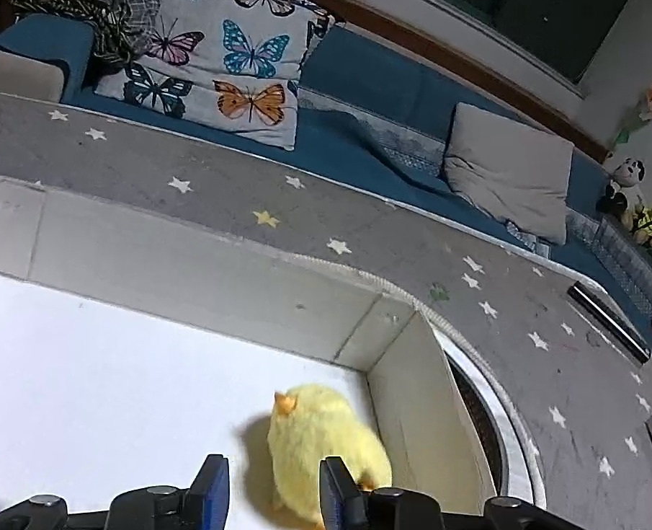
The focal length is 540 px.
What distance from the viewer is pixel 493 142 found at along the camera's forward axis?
2008 millimetres

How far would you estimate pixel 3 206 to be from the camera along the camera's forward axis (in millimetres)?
260

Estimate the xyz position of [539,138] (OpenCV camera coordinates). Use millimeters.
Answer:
(878, -536, 2050)

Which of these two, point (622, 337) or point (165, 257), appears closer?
point (165, 257)

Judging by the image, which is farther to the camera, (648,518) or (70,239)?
(648,518)

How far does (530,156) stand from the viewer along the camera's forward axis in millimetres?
2043

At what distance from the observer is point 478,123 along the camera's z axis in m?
1.997

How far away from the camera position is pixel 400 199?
1670mm

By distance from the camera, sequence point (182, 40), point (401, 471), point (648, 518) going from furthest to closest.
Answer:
point (182, 40), point (648, 518), point (401, 471)

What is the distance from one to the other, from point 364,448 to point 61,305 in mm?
194

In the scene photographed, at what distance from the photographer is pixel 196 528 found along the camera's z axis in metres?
0.098

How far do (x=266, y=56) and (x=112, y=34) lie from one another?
18.23 inches

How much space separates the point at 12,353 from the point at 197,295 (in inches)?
4.57

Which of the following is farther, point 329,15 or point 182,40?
point 329,15

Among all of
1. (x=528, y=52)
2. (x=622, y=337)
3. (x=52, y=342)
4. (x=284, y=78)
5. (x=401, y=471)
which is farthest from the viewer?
(x=528, y=52)

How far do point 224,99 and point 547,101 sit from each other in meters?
2.042

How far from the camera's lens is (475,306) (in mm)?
550

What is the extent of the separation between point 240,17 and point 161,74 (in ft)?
0.960

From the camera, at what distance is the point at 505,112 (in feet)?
7.096

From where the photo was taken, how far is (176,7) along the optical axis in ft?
4.567

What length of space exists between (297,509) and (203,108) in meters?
1.394

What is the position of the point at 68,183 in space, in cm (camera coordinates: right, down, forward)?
(-21.0, -7.3, 40.6)

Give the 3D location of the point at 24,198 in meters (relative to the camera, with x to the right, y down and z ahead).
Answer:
(-0.164, -0.041, 0.261)
